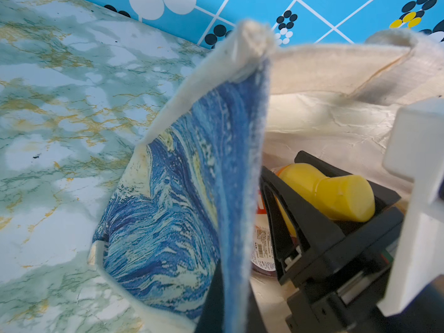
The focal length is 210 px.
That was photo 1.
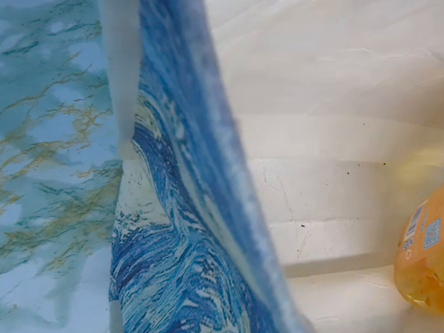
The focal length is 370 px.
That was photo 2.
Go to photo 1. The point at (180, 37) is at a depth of 395 mm.
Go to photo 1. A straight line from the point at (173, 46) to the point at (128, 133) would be 187 mm long.
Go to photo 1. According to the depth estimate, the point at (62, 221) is 245 mm from the camera.
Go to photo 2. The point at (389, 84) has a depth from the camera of 236 mm.
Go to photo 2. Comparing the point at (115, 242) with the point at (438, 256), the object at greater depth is the point at (115, 242).
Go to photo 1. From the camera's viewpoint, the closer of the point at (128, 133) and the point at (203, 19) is the point at (128, 133).
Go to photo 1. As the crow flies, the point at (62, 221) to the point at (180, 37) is 344 mm.
